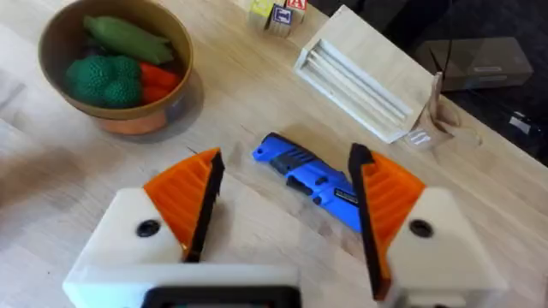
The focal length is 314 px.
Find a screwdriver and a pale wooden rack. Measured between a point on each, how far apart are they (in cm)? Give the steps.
Screwdriver: at (312, 179), depth ~ 40.4 cm
Pale wooden rack: at (370, 75), depth ~ 47.4 cm
Gap in the image plane ~ 17.8 cm
Depth gap = 47.4 - 40.4 = 7.0 cm
Total distance = sqrt(gap in the image plane**2 + depth gap**2) = sqrt(17.8**2 + 7.0**2) = 19.1 cm
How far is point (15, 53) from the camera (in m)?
0.42
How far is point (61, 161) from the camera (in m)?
0.38
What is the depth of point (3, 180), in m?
0.36
